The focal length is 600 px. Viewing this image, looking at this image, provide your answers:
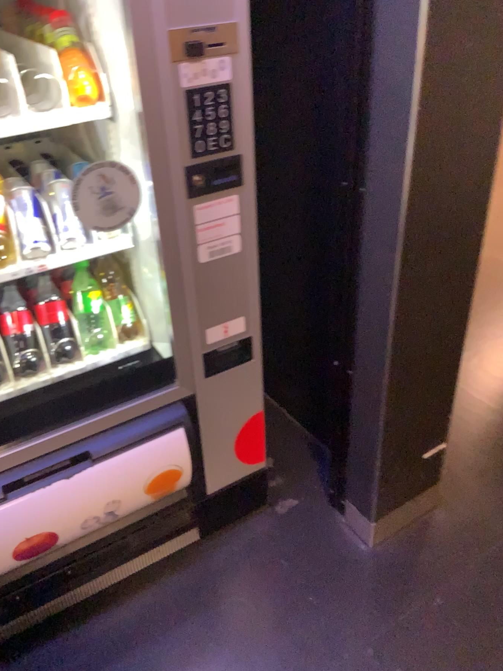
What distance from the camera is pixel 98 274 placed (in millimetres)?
1476

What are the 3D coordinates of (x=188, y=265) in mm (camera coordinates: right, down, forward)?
(-127, -140, 1206)

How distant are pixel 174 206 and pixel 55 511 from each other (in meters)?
0.65

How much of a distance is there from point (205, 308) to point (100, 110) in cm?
44

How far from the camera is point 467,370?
87.5 inches

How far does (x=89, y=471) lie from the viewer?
123 cm

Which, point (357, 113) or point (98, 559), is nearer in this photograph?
point (357, 113)

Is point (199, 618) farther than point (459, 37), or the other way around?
point (199, 618)

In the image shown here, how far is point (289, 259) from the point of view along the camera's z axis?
175 cm

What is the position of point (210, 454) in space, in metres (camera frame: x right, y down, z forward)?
(-0.10, 0.29, 1.48)

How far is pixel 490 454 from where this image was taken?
1.84 metres

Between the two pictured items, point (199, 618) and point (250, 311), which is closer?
point (250, 311)

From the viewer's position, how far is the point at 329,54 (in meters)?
1.30

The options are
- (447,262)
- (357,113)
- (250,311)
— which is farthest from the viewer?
(250,311)

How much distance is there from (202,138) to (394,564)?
1142 millimetres

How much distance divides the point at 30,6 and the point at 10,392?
35.5 inches

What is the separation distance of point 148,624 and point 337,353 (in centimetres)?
83

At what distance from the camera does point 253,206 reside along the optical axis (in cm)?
125

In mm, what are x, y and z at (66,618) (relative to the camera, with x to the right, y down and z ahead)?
(-447, 685, 1477)

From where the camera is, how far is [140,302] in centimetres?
143

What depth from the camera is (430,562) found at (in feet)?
5.12

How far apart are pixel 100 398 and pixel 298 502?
0.74 m

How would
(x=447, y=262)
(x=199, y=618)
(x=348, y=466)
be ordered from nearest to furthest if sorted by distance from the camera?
(x=447, y=262) < (x=199, y=618) < (x=348, y=466)
